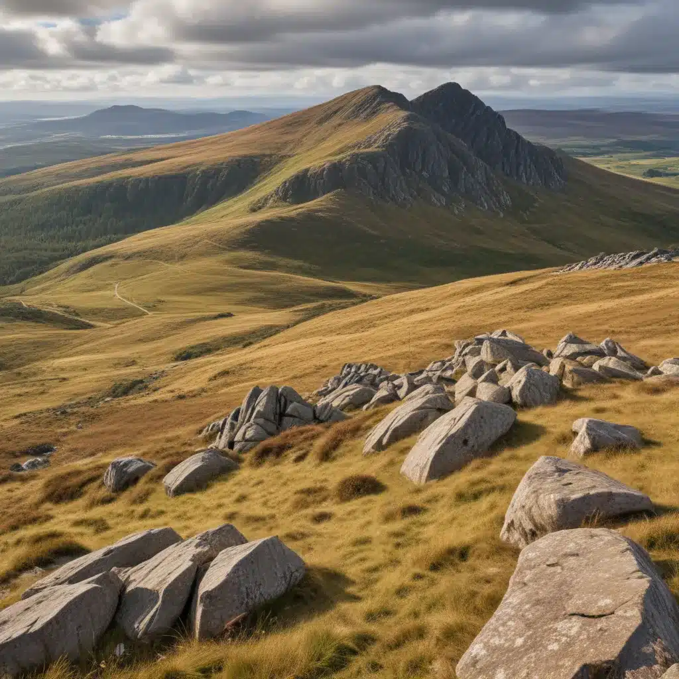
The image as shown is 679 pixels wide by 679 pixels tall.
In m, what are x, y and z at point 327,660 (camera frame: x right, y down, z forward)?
(-0.25, 6.84, 11.73)

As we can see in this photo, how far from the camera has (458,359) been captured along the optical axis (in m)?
42.3

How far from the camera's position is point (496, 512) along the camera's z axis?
16.9 m

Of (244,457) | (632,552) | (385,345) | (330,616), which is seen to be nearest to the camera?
(632,552)

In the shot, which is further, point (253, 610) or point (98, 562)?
point (98, 562)

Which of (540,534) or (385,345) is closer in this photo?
(540,534)

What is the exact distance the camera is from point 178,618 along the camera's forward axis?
46.7ft

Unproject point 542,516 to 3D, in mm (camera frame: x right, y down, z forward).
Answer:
(5330, 4652, 14406)

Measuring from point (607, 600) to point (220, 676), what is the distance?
7922 mm

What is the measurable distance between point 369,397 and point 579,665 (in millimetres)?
31039

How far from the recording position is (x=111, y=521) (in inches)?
1133

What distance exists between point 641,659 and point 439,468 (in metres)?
12.9

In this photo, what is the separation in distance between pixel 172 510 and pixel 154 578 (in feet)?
43.4

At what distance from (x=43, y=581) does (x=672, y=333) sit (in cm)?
4790

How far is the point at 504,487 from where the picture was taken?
18938 millimetres

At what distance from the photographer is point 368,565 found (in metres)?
16.4

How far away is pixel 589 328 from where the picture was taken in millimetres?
53594

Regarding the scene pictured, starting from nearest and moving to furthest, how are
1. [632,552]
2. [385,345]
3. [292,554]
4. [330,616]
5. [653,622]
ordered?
[653,622] < [632,552] < [330,616] < [292,554] < [385,345]

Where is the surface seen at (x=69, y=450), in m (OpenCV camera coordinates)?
(-25.20, 10.36, 51.22)

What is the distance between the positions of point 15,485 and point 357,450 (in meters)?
28.6

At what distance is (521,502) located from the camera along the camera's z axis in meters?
15.2

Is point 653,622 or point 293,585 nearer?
point 653,622

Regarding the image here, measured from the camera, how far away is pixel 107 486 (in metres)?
34.7
